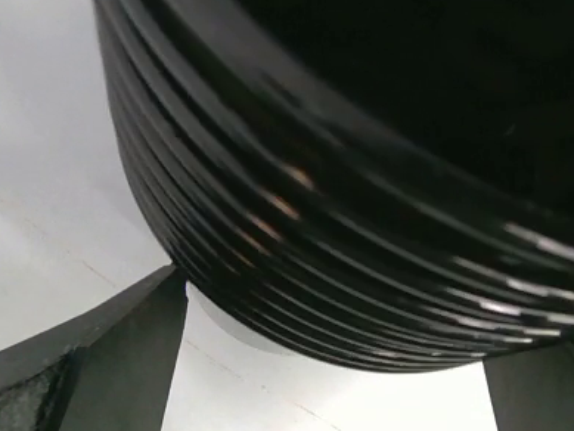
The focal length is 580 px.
The point at x=173, y=282 is how far from the camera? Use a full sentence. The range from the camera to the point at x=173, y=282 is 14.0 centimeters.
the depth at the point at x=379, y=409? Tell me briefly. The scene depth at the point at x=379, y=409 is 19.9 centimeters.
In terms of depth, which comes first from the camera: the point at x=33, y=385 or the point at x=15, y=76? Use a full sentence. Of the point at x=33, y=385 and the point at x=15, y=76, the shallower in depth is the point at x=33, y=385.
What's the range from the camera to the point at x=431, y=406? Use a full sentence. The point at x=431, y=406 has a depth from the camera of 20.1 centimeters.
